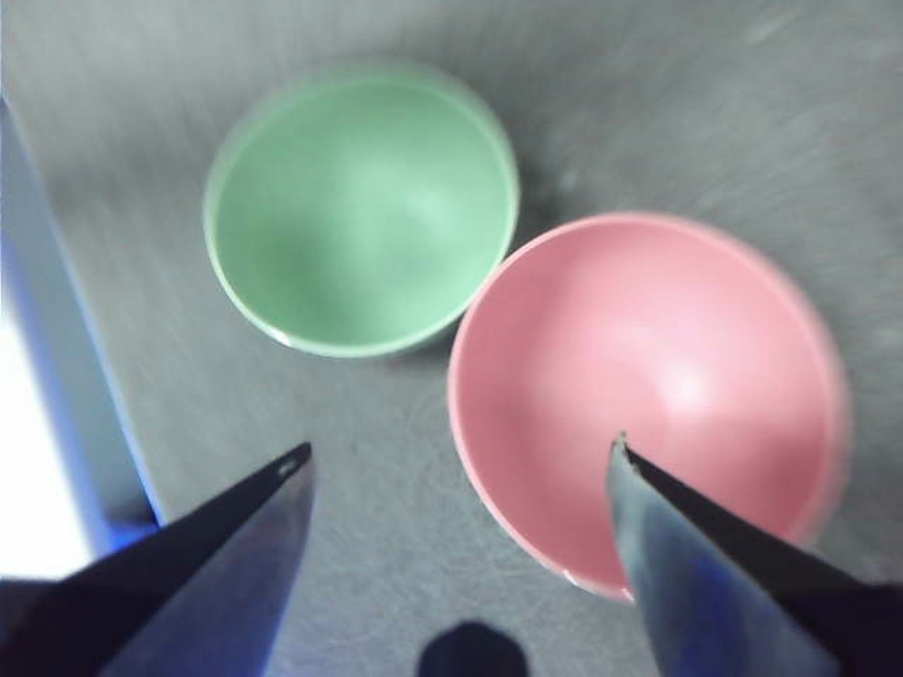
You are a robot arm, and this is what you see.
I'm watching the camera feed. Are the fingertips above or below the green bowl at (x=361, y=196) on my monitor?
below
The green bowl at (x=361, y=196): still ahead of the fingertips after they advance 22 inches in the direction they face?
no
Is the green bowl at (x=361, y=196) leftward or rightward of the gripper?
left
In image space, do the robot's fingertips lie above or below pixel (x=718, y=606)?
above
